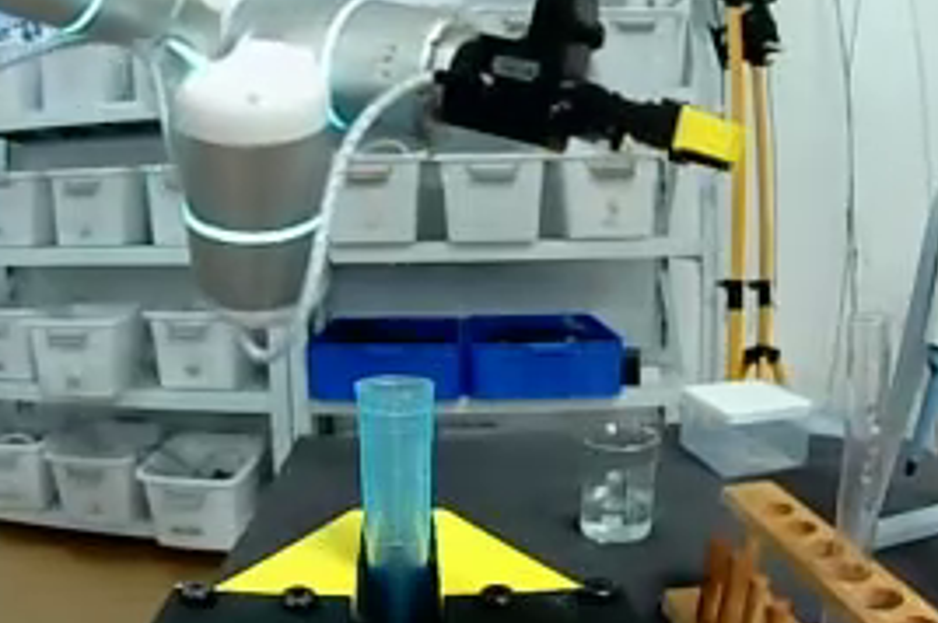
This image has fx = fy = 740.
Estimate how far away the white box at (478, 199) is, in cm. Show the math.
Real span ≈ 24.5 cm
Opposite edges: (446, 199), (540, 199)
Apparent span = 540 − 446 = 94 px
Distance from the camera = focal length × real span / apparent span = 740 × 24.5 / 94 = 192.9 cm
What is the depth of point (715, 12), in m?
1.84
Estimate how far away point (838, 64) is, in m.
2.43
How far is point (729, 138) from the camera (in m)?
0.41
